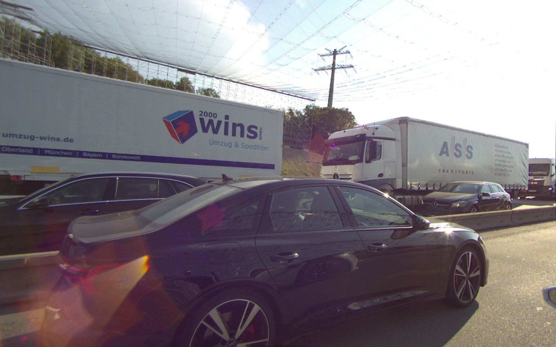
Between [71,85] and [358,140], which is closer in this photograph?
[71,85]

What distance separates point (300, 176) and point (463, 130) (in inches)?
2414

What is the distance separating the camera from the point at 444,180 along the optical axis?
45.7ft

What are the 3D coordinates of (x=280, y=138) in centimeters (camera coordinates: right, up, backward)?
(2, 120, -956)

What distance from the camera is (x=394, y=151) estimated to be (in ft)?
39.3

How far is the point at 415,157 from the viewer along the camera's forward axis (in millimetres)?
12648

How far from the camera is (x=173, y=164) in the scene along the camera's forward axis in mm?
7774

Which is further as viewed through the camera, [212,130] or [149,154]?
[212,130]

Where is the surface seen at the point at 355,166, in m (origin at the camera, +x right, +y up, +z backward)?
(2.89, 0.31, -10.91)

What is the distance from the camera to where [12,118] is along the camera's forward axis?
6024mm

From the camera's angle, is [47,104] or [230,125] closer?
[47,104]

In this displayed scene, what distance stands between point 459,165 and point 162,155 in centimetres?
1426

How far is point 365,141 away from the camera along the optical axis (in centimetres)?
1115

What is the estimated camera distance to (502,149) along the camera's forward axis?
17.6 metres

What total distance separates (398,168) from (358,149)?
7.04 feet

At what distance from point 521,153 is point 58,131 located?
2482 cm

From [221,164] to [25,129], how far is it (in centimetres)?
447

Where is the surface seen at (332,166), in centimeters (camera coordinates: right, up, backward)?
(219, 35, -1185)

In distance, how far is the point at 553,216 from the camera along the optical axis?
11.6 metres

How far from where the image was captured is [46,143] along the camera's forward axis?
6.34m

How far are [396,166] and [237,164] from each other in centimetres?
703

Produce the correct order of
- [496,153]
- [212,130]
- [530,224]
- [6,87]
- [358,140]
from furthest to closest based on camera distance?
[496,153], [358,140], [530,224], [212,130], [6,87]

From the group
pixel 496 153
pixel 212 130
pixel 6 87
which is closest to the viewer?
pixel 6 87
